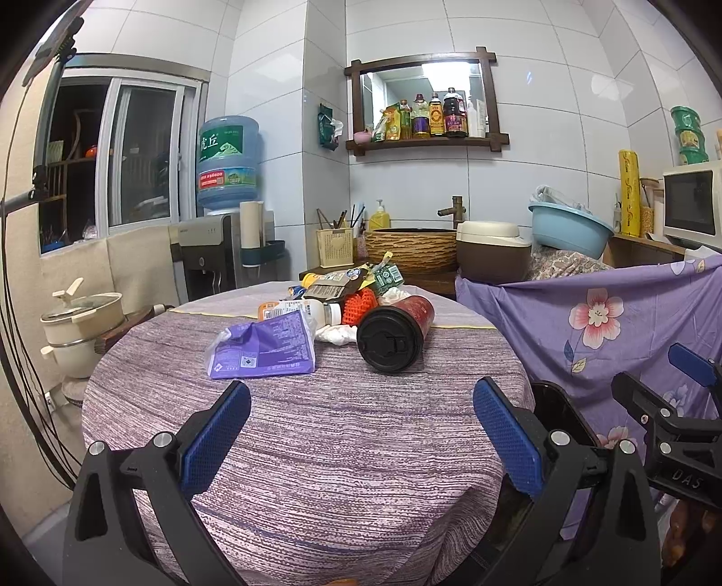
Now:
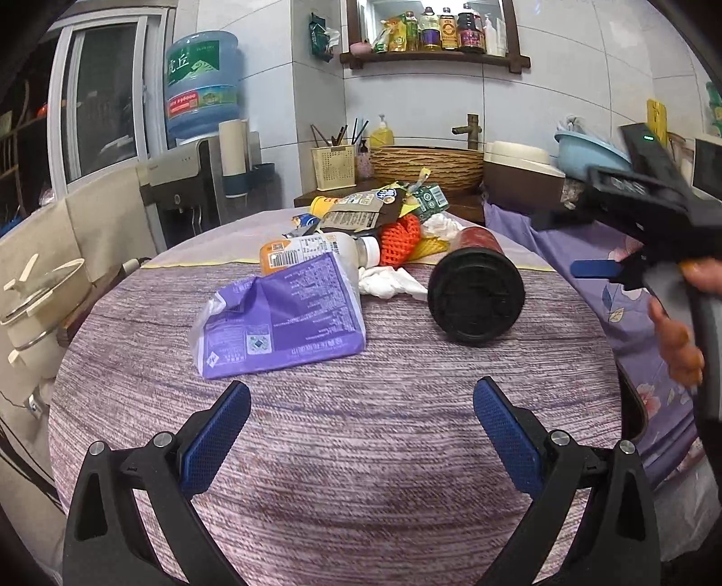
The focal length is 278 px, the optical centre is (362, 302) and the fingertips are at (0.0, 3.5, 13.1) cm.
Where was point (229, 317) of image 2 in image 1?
[232, 344]
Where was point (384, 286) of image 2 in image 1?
[337, 336]
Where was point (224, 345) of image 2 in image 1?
[226, 360]
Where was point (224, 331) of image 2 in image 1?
[228, 352]
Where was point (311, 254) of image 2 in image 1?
[289, 311]
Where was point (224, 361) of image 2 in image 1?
[225, 369]
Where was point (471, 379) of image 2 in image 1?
[378, 392]
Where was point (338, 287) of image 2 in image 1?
[301, 332]
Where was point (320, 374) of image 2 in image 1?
[282, 382]
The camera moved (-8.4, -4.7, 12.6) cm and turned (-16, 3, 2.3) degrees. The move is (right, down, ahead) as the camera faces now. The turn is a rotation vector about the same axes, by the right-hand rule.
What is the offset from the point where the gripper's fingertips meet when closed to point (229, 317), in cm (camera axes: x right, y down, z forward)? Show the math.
Same point in image 1: (232, 344)
Lens distortion: too large to triangulate
Depth by eye ~ 23.4 cm
Right of the camera ~ -12.1 cm
Down from the camera ~ 1.4 cm
From the fingertips = (right, down, depth) - fingertips = (-12.1, 1.4, 23.4) - (0.0, 3.5, 13.1) = (-12.1, -2.1, 10.3) cm
Is that point where the fingertips would close? no
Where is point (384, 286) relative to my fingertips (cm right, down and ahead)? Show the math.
Same point in image 1: (337, 336)
Lens distortion: small
Corrected for the turn = (337, 336) rotated by (16, -3, -2.3) degrees = (322, 259)
Disparity in x = 322 - 384 = -62 px
Pixels from centre = 322 - 362 = -40 px
Depth = (focal length * move right - pixels from centre * move ahead) / disparity = (278 * (-8.4) - (-40) * 12.6) / (-62) = (-2335.2 - (-504)) / (-62) = -1831.2 / (-62) = 29.5 cm
Right of the camera = (x - centre x) * depth / focal length = (384 - 362) * 29.5 / 278 = 2.3 cm
Down from the camera = (y - centre y) * depth / focal length = (286 - 302) * 29.5 / 278 = -1.7 cm
From the fingertips = (right, down, depth) - fingertips = (2.3, -1.7, 29.5) - (0.0, 3.5, 13.1) = (2.3, -5.2, 16.4) cm
Is that point where the fingertips would close? no
